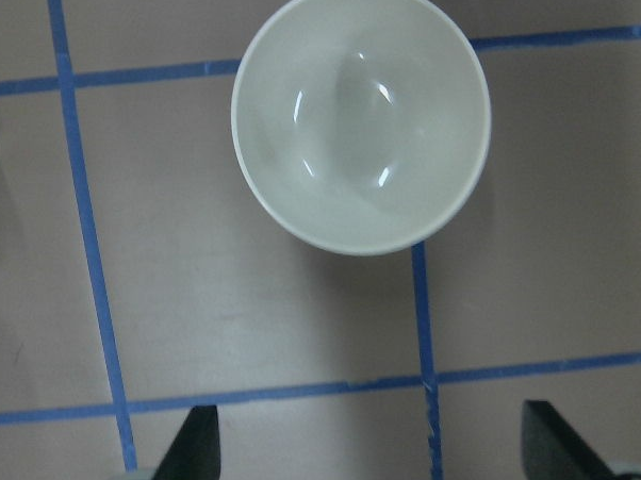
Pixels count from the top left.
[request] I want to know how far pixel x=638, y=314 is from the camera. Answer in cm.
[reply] About 37.5 centimetres.
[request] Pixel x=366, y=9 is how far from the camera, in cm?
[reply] About 29.4 centimetres.
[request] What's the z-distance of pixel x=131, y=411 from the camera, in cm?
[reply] About 38.4 centimetres.
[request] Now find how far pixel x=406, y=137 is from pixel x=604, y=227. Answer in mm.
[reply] About 164 millimetres.
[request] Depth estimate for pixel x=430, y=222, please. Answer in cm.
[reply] About 29.5 centimetres.
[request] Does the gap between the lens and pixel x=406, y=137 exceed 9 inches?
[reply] Yep.
